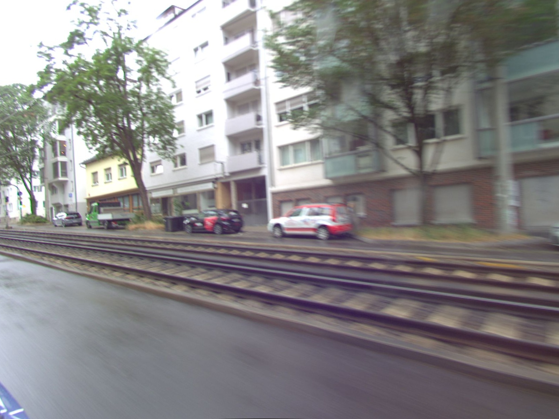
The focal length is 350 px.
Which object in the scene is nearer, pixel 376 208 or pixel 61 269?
pixel 61 269

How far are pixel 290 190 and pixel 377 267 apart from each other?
45.4ft

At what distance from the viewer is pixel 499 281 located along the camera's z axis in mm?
7305

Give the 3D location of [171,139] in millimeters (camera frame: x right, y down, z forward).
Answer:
(-7823, -4962, 24902)

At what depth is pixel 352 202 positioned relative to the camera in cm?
2007

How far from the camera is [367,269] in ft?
29.7

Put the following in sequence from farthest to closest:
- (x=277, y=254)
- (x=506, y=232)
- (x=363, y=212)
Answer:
(x=363, y=212)
(x=506, y=232)
(x=277, y=254)

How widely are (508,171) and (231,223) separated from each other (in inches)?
518

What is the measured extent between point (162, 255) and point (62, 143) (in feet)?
143

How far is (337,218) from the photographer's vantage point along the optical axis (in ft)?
50.8

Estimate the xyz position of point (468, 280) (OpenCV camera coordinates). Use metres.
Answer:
(3.98, 1.45, 7.55)

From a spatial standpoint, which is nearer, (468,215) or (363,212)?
(468,215)

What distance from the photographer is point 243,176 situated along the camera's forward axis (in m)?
25.2

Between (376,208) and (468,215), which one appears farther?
(376,208)

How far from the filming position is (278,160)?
76.0ft

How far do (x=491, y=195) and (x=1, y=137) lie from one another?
48.4m

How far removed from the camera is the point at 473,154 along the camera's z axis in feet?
52.8

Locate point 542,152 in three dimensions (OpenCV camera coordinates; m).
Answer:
(10.25, -2.19, 14.08)

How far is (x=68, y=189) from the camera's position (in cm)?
4540

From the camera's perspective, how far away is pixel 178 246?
48.1 feet

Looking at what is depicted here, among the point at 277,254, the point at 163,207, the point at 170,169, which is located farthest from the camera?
the point at 163,207

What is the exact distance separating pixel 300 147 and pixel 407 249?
11.2 meters

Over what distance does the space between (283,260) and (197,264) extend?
2633 mm
